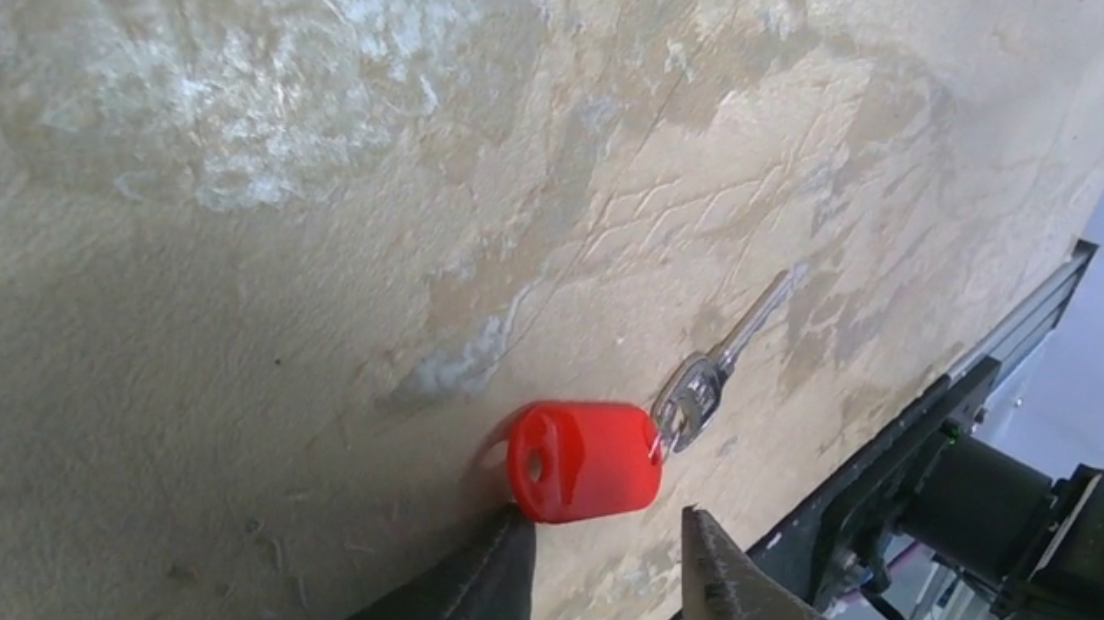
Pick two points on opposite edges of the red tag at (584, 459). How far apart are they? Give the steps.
True span ≈ 2.2 cm
Endpoints: (584, 403), (584, 519)
Apparent span = 519 - 403 = 116 px
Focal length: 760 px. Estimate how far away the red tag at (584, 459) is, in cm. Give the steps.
Distance = focal length · true span / apparent span = 760 · 2.2 / 116 = 14.4 cm
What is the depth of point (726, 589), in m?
0.10
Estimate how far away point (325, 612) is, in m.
0.12
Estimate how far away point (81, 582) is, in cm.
8.7
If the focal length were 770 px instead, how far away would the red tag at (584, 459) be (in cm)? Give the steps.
Distance = focal length · true span / apparent span = 770 · 2.2 / 116 = 14.6 cm
